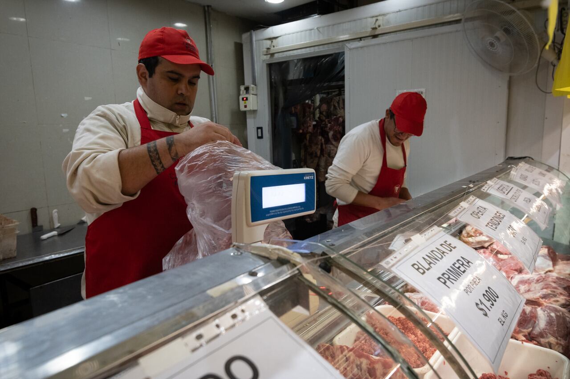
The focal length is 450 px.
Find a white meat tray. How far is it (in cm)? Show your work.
Location: (392, 312)
Edge pixels: (341, 332), (457, 332)
Size in pixels = 457 - 341 = 116 px
Actual size ≈ 27.7 cm
Distance = focal length * actual size / size in pixels = 450 * 27.7 / 116 = 107.5 cm
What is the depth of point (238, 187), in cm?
103.2
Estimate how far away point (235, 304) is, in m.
0.714
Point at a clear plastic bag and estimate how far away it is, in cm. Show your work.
Location: (213, 200)
Edge pixels: (194, 259), (230, 143)
Size in pixels = sqrt((230 - 194)^2 + (259 - 143)^2) = 121 px
Actual size ≈ 33.1 cm
Distance = focal length * actual size / size in pixels = 450 * 33.1 / 121 = 123.1 cm
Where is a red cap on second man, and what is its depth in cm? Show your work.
Location: (172, 48)
Edge pixels: (143, 38), (213, 70)
Size in pixels = sqrt((213 - 143)^2 + (70 - 38)^2) = 77 px
Actual size ≈ 25.8 cm
Distance = focal length * actual size / size in pixels = 450 * 25.8 / 77 = 150.8 cm
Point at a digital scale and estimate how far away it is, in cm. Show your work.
Location: (270, 200)
Edge pixels: (231, 219), (315, 176)
Size in pixels = sqrt((315 - 231)^2 + (219 - 176)^2) = 94 px
Actual size ≈ 22.2 cm
Distance = focal length * actual size / size in pixels = 450 * 22.2 / 94 = 106.3 cm
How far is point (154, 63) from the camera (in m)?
1.550
